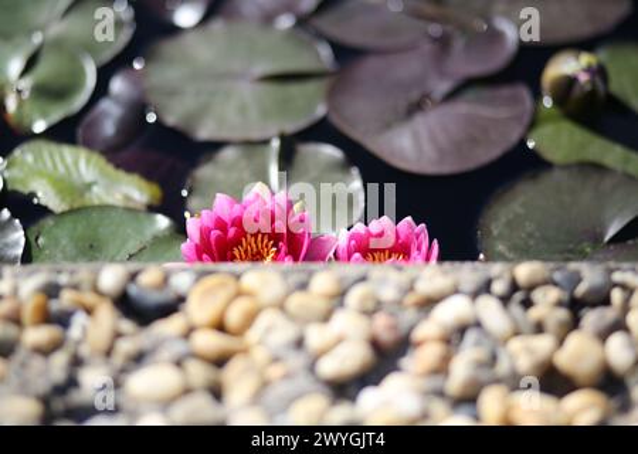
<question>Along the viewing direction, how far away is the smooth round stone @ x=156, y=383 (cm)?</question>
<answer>62.0 centimetres.</answer>
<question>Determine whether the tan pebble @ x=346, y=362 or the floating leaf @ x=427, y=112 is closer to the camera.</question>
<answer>The tan pebble.</answer>
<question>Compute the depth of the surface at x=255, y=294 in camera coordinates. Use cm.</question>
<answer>63.3 centimetres.</answer>
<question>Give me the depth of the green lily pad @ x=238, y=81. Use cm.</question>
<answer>111.3 centimetres.</answer>
